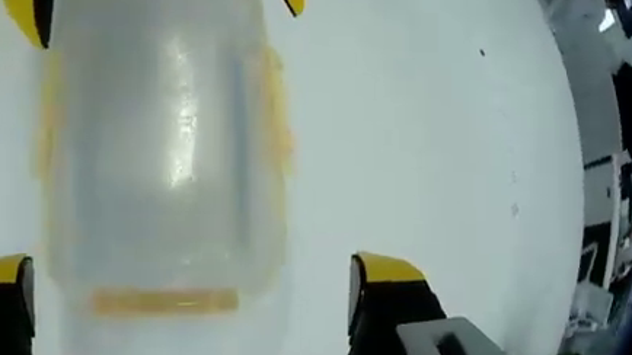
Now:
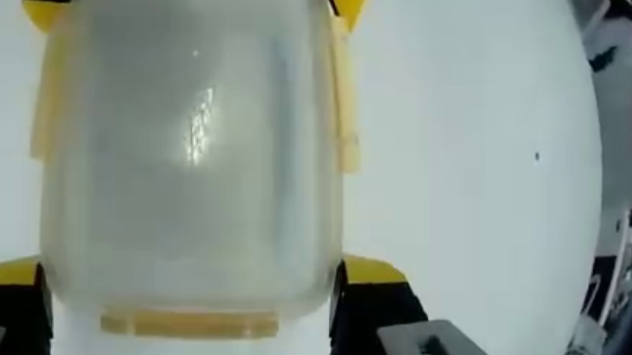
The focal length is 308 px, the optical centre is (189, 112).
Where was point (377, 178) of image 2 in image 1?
[321, 26]
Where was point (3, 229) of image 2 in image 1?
[29, 64]
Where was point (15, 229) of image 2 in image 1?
[40, 62]
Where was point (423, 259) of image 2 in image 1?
[382, 98]
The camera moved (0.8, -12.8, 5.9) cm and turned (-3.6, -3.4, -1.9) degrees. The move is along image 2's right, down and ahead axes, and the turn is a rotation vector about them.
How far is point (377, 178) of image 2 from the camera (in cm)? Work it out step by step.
Same point in image 1: (321, 26)
Lens distortion: too large to triangulate
Depth by eye ≈ 17.1 cm
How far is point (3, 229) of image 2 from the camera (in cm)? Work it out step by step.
Same point in image 1: (29, 64)
Lens distortion: too large to triangulate
Depth by eye ≈ 15.9 cm
